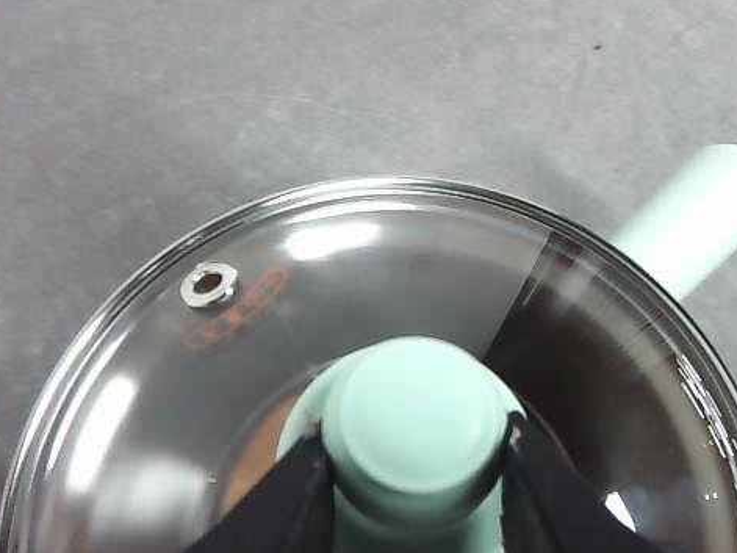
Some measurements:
Operator: What's the distance to the point at (238, 173) from the camera position?
Robot: 368 mm
Operator: Tell me whether the point at (282, 317) is closer to the camera than the point at (723, 190). Yes or no?
Robot: yes
Operator: does the point at (701, 415) sit further than 400 mm away from the lens
Yes or no?
Robot: no
Operator: Compare the depth of the point at (271, 176) and the point at (96, 336). Which is farther?
Robot: the point at (271, 176)
Operator: What's the depth of the point at (304, 480) in this frame?
Robot: 98 mm
Operator: Between the point at (271, 176) and the point at (723, 190), what's the distance?
Robot: 222 mm
